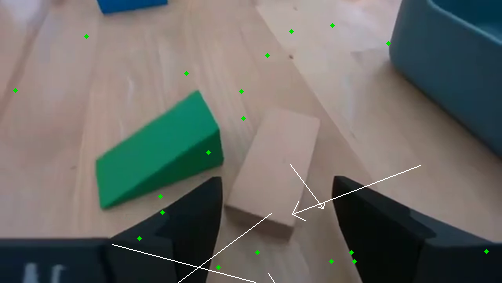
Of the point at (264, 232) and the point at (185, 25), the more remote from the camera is the point at (185, 25).
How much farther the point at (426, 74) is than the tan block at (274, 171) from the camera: 36 millimetres.
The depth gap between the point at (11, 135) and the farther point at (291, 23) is 83 millimetres.
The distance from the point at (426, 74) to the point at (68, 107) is 215 millimetres.
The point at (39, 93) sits 160 millimetres from the camera.
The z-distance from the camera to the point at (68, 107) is 152 millimetres.
